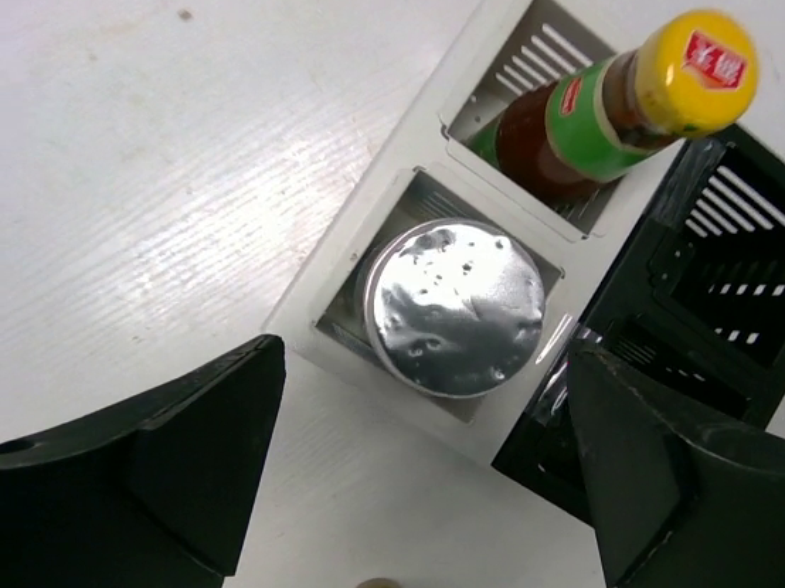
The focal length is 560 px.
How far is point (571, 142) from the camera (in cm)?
19.6
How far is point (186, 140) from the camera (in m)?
0.319
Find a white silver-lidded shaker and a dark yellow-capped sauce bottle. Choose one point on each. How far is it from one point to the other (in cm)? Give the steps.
White silver-lidded shaker: at (454, 306), depth ≈ 17.5 cm
Dark yellow-capped sauce bottle: at (622, 105), depth ≈ 16.5 cm
Offset across the image ≈ 7.9 cm
Depth offset = 17.5 - 16.5 = 1.0 cm
Straight-line distance = sqrt(offset across the image^2 + depth offset^2) = sqrt(7.9^2 + 1.0^2) = 8.0 cm
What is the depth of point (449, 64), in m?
0.221
